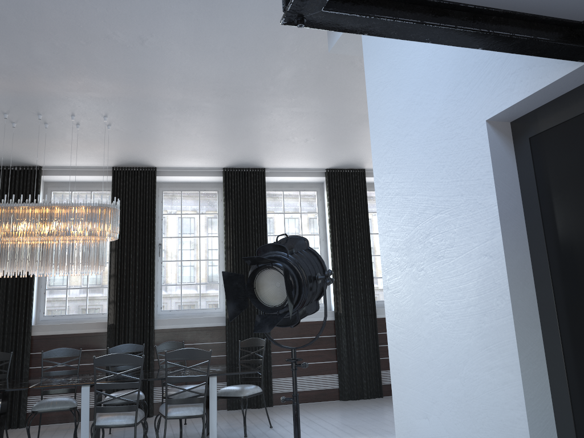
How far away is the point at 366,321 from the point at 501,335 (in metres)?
5.55

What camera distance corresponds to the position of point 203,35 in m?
3.85

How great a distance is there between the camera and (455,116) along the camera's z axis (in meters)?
2.13

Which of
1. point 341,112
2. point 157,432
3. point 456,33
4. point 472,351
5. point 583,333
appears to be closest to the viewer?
point 456,33

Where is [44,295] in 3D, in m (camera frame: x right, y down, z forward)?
(-3.37, 1.31, 6.88)

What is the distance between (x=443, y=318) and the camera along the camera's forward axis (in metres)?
2.18

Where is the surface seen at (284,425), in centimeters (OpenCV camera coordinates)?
(-9, 251, 560)

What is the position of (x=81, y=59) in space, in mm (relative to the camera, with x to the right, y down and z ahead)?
(-1711, -1137, 4114)

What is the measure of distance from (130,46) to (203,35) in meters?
0.60

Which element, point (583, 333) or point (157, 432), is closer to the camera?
point (583, 333)

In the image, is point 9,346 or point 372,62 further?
point 9,346

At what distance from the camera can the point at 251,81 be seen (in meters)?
4.66

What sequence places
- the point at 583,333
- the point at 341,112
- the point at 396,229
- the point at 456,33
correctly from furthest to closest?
the point at 341,112 → the point at 396,229 → the point at 583,333 → the point at 456,33

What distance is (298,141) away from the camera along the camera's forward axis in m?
6.34

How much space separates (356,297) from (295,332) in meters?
1.00

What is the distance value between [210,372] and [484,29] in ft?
14.1

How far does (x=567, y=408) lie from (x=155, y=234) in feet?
20.9

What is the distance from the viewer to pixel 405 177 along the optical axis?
2.52 metres

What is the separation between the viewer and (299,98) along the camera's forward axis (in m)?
5.09

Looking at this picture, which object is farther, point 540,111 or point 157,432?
point 157,432

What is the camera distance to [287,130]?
235 inches

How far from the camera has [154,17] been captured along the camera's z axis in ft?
11.8

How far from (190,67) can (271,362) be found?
4.29m
